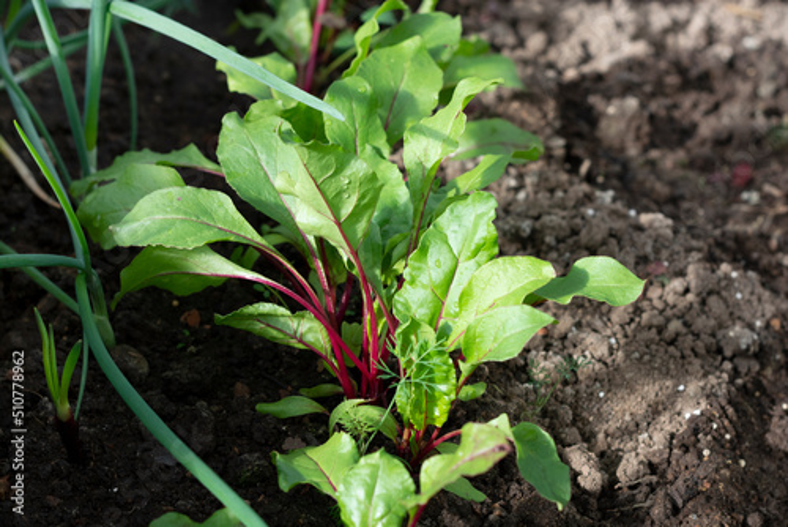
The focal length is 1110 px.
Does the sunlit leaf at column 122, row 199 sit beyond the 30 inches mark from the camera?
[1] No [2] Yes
1

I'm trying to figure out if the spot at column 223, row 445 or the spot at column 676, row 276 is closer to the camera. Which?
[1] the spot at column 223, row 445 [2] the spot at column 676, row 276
1

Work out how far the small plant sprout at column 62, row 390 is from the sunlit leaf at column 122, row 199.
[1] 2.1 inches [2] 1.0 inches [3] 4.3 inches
3

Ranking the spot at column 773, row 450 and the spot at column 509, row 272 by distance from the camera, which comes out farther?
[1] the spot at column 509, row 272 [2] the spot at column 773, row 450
2

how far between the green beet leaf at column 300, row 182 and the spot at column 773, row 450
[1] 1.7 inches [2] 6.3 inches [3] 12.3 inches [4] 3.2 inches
3

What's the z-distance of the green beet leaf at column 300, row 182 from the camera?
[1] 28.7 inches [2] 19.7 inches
2

